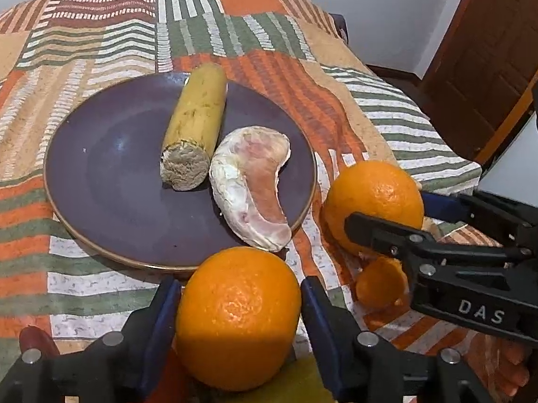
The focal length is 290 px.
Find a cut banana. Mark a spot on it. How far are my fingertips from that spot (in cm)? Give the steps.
Where the fingertips would meet: at (242, 285), depth ≈ 13.1 cm
Cut banana: at (196, 127), depth ≈ 17.4 cm
Ahead = object depth − fingertip depth = 17.4 − 13.1 = 4.3 cm
Right of the fingertips ≈ -2.9 cm
Down from the fingertips ≈ -8.6 cm
Total distance = √(ahead² + right² + down²) = √(4.3² + (-2.9)² + (-8.6)²) = 10.0 cm
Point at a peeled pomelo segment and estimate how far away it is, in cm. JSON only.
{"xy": [255, 184], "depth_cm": 17.0}
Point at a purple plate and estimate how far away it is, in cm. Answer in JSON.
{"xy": [90, 188], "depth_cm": 16.8}
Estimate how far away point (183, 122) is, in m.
0.175
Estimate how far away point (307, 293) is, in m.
0.105
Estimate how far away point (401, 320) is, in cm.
16.3
